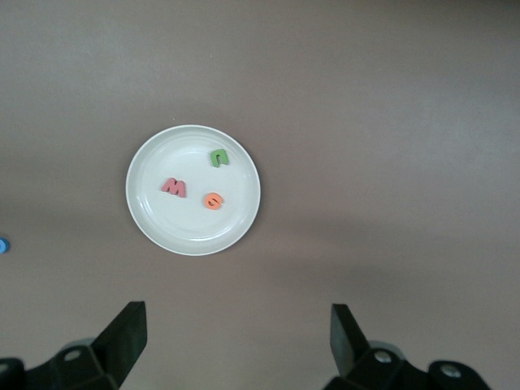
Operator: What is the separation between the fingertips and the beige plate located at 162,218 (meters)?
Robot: About 0.359 m.
